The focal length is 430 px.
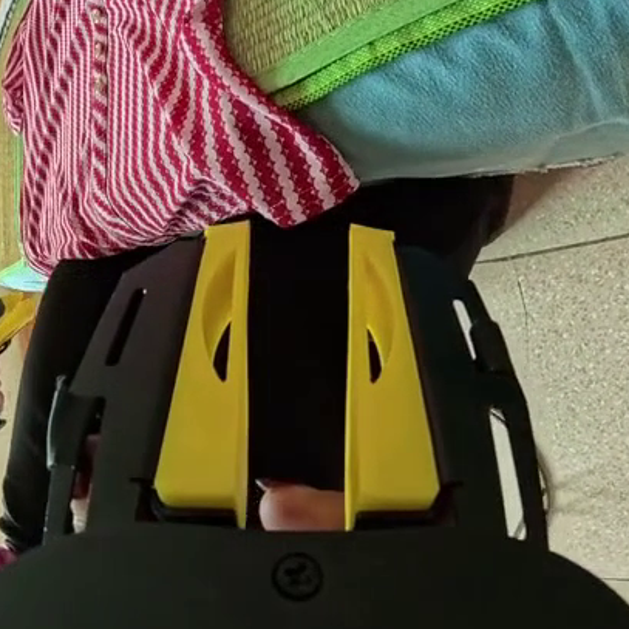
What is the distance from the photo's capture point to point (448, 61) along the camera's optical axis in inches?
7.07

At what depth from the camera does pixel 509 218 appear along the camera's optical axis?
2.583 feet

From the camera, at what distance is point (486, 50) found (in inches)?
6.63

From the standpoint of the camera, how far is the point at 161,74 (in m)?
0.292

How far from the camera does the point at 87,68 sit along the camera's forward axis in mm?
424

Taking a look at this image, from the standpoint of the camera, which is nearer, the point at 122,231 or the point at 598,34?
the point at 598,34

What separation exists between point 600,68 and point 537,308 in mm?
719

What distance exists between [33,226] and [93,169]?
30.4cm

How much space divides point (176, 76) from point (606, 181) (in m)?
0.750

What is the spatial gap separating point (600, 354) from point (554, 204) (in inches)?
12.00

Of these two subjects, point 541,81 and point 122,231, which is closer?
point 541,81

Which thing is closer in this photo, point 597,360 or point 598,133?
point 598,133

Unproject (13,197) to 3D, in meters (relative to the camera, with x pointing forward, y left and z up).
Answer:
(0.773, 0.661, 0.235)

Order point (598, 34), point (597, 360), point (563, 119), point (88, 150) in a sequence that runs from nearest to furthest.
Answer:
point (598, 34) < point (563, 119) < point (88, 150) < point (597, 360)

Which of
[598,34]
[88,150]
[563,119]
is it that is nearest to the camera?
[598,34]

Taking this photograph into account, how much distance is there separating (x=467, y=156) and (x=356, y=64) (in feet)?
0.330

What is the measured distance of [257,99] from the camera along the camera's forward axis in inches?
9.05

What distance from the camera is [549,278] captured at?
771 millimetres

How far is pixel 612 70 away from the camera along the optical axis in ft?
0.511

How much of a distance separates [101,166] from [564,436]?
95.6cm

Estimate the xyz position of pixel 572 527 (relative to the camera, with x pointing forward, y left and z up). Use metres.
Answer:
(0.832, -0.582, -0.503)

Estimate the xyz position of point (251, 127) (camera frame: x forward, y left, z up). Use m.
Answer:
(0.251, 0.040, 0.117)

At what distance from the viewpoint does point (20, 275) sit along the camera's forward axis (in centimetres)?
78.5
